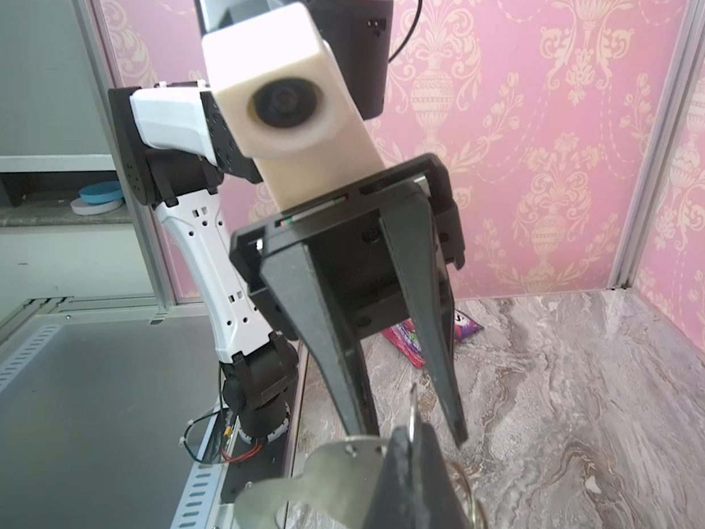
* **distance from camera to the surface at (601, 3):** 58 cm
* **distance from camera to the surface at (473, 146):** 71 cm
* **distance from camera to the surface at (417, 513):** 7 cm
